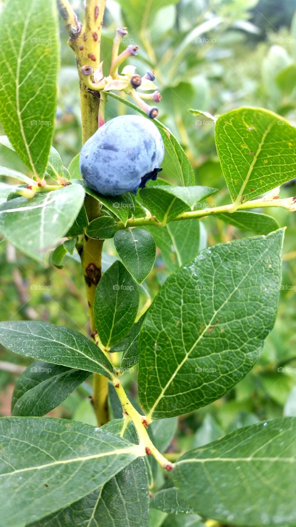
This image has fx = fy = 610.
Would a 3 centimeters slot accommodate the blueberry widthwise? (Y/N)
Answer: Y.
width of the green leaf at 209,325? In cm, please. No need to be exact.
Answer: 2
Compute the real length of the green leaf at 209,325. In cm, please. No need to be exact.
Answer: 4
